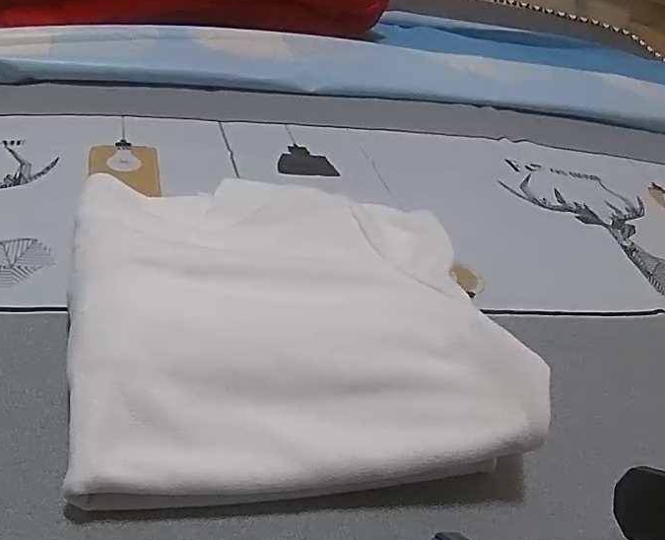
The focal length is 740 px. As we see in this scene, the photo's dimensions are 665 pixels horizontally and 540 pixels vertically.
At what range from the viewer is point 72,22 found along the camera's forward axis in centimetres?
90.2

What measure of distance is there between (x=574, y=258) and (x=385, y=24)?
2.293 feet

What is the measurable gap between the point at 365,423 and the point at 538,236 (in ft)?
1.16

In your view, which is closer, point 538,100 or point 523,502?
point 523,502

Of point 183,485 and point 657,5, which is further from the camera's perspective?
point 657,5

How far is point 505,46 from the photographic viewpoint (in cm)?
122.0

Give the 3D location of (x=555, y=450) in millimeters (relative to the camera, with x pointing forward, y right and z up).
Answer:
(419, 137, -104)

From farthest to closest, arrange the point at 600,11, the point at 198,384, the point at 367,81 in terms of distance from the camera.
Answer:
1. the point at 600,11
2. the point at 367,81
3. the point at 198,384

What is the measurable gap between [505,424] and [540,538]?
0.07 meters

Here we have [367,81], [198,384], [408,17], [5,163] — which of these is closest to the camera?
[198,384]

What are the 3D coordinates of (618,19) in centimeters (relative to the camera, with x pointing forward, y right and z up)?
(166.2, 72.9, 63.0)

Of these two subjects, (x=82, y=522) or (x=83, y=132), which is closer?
(x=82, y=522)

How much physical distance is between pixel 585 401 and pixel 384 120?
44.8 centimetres

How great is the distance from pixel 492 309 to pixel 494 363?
15.4 centimetres

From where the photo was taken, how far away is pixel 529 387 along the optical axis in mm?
373

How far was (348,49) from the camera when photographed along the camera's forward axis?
0.96m

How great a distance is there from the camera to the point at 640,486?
174 millimetres

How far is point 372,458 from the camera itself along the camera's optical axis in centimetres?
35.0

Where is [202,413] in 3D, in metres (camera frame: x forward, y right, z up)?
(0.345, -0.062, -0.069)

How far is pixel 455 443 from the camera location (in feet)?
1.18

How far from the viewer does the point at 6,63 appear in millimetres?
753

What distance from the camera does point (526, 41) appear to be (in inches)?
50.01

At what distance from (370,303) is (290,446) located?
104 millimetres
